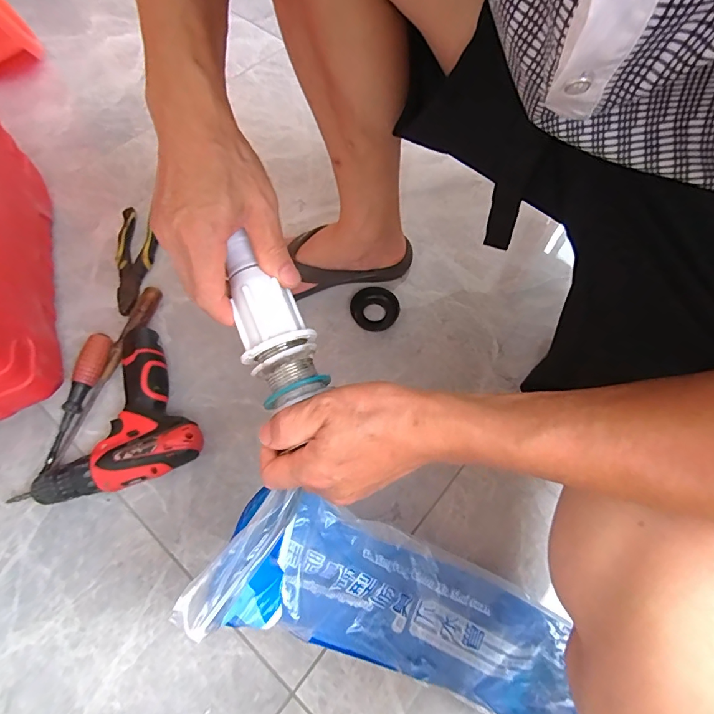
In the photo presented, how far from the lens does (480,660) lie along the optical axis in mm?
419

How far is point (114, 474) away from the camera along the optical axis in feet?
1.57

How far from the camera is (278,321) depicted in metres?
0.30

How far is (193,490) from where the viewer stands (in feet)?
1.68

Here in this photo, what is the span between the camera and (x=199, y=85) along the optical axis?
0.26 meters

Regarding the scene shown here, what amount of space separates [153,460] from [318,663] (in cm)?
27.9

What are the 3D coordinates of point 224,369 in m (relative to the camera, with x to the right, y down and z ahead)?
(-0.181, 0.017, 0.585)

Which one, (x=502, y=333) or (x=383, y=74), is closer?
(x=383, y=74)

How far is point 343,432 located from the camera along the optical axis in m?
0.26

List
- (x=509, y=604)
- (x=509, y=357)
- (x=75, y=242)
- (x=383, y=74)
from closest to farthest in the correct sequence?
(x=383, y=74), (x=509, y=604), (x=509, y=357), (x=75, y=242)

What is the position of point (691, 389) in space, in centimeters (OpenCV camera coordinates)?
(17.3, 1.7, 22.0)

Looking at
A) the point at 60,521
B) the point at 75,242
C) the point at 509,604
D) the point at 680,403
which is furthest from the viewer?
the point at 75,242

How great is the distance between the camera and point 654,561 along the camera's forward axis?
228 mm

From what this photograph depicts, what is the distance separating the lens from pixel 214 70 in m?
0.27

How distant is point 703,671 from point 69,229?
0.86 metres

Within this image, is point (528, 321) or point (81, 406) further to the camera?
point (528, 321)

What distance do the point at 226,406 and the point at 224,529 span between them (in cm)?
15.1

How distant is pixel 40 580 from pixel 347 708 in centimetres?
35.7

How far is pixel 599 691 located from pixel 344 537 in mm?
205

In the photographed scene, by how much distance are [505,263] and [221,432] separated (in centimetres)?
48.4

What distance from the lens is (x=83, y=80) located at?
861 mm

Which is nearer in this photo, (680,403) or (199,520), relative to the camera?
(680,403)

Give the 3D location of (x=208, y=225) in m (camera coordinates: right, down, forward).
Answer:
(-0.094, -0.083, 0.270)
